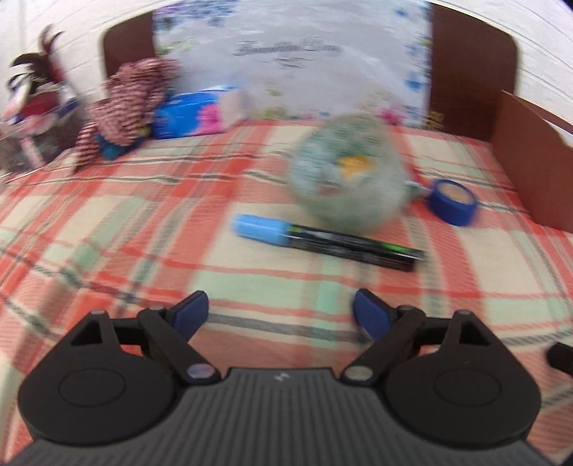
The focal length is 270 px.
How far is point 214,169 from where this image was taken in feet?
0.948

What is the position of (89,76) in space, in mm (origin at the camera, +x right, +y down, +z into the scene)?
(-446, -365, 427)

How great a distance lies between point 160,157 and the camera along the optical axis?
33.1 centimetres

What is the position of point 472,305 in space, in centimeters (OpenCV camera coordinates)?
(12.9, 5.0, 14.0)

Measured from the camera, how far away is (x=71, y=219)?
0.233m

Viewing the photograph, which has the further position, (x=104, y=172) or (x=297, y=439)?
(x=104, y=172)

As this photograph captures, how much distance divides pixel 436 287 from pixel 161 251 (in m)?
0.200

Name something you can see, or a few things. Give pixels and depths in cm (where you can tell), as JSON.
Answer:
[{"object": "tabletop", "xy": [143, 229], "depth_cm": 21.1}, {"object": "green-patterned packet", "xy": [345, 172]}, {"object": "marker", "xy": [326, 242], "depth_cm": 18.1}]

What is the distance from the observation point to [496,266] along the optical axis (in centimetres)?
16.3

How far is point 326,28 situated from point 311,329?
0.425m

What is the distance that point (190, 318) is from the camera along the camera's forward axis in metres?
0.113

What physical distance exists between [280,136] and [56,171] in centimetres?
41.1

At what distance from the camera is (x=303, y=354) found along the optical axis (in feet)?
0.423

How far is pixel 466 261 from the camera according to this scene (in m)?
0.170

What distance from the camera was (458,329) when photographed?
0.072 meters

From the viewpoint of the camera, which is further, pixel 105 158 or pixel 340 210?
pixel 105 158

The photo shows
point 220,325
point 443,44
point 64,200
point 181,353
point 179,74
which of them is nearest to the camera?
point 181,353

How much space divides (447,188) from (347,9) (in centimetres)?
32.4
